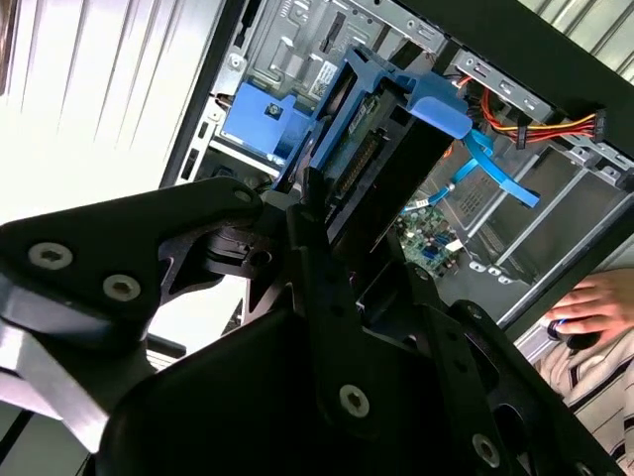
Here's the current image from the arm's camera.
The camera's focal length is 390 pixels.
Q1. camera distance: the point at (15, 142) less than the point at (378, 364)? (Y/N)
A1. N

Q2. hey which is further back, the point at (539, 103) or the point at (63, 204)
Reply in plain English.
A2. Of the pair the point at (539, 103) and the point at (63, 204), the one farther out is the point at (63, 204).

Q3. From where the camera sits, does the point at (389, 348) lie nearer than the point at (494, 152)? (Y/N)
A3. Y

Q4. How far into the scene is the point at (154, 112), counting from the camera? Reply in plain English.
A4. The camera is separated from the point at (154, 112) by 43.6 cm.

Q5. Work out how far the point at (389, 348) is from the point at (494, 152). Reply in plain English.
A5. The 3D distance between the point at (389, 348) and the point at (494, 152) comes to 33.6 cm.

